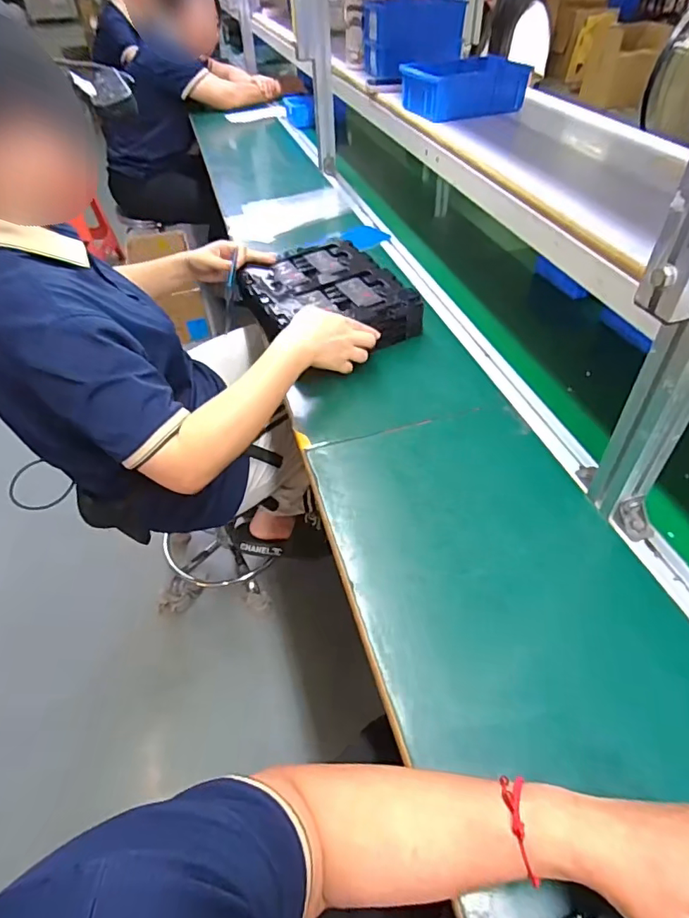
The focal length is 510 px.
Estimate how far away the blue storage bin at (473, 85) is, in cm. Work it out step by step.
Edge pixels: (401, 91), (530, 78)
Actual size: about 22.8 cm
Size in the image = sqrt((530 - 401)^2 + (91 - 78)^2) = 130 px
Depth = focal length * actual size / size in the image = 510 * 22.8 / 130 = 89.4 cm
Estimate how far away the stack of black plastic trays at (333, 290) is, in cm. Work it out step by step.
Edge pixels: (237, 286), (420, 297)
Actual size: about 31.2 cm
Size in the image = sqrt((420 - 237)^2 + (297 - 286)^2) = 183 px
Depth = focal length * actual size / size in the image = 510 * 31.2 / 183 = 87.0 cm
